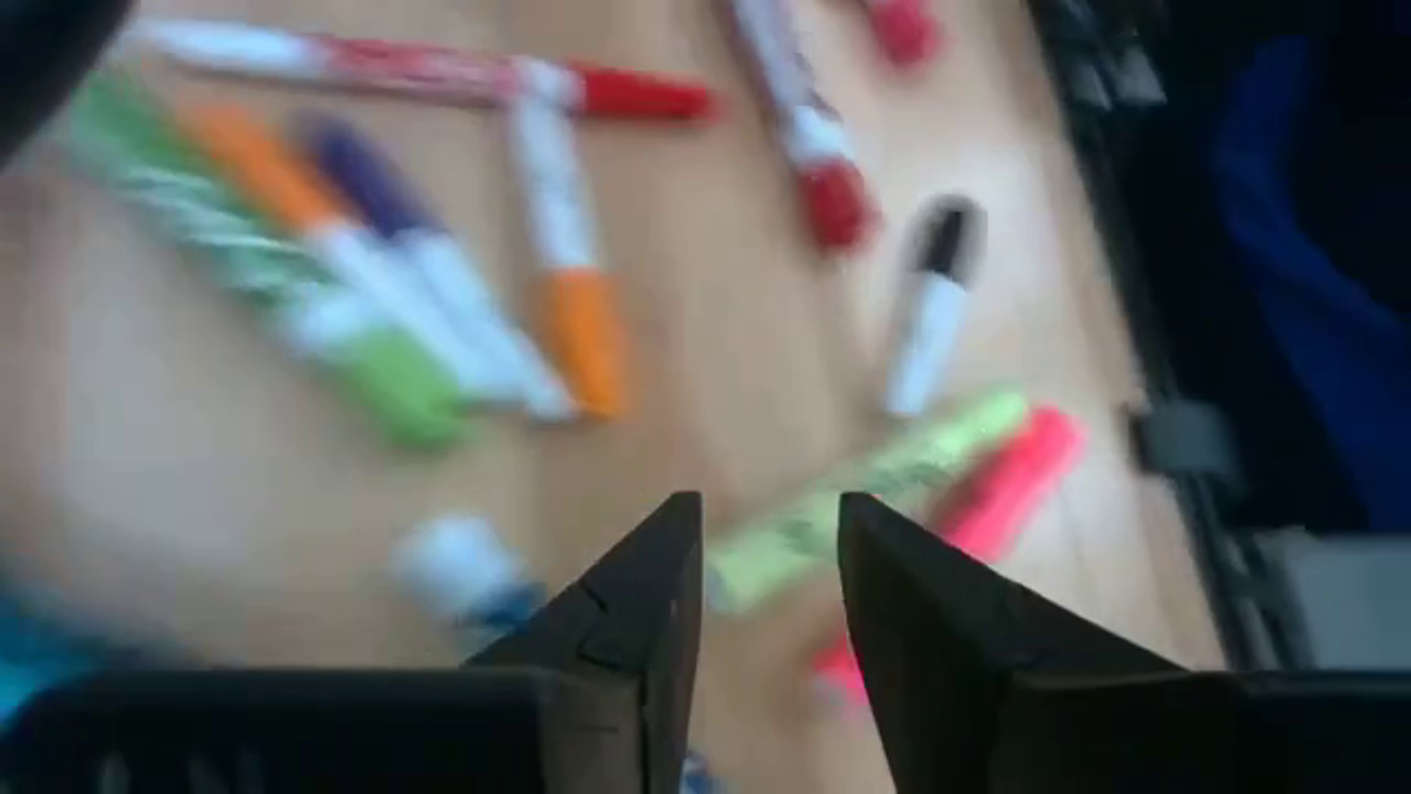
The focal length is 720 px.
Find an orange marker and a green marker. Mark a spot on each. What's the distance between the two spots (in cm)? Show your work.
Orange marker: at (292, 190), depth ≈ 15.2 cm
Green marker: at (124, 140), depth ≈ 13.6 cm
Difference in the image plane ≈ 2.4 cm
Depth difference = 15.2 − 13.6 = 1.6 cm
Total distance = √(difference in the image plane² + depth difference²) = √(2.4² + 1.6²) = 2.9 cm
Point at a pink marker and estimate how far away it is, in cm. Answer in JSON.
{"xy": [433, 73], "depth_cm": 17.6}
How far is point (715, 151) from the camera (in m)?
0.216
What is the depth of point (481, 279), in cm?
17.5
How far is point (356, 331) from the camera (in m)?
0.146
